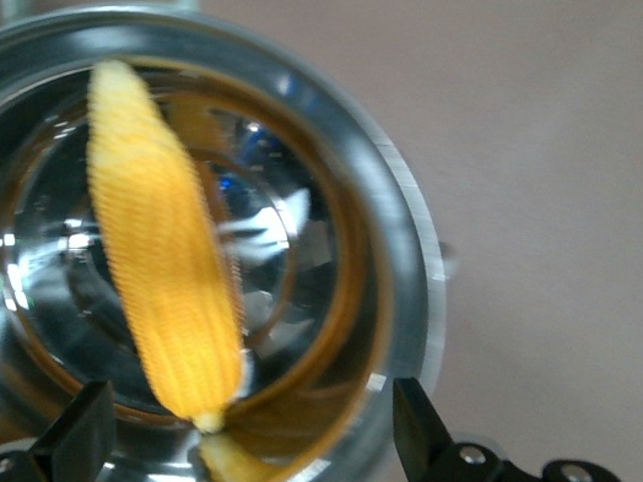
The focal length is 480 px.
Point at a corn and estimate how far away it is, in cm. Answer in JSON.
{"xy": [173, 279], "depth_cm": 19.8}
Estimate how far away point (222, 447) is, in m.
0.23
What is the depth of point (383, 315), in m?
0.21
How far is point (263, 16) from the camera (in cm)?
28.9
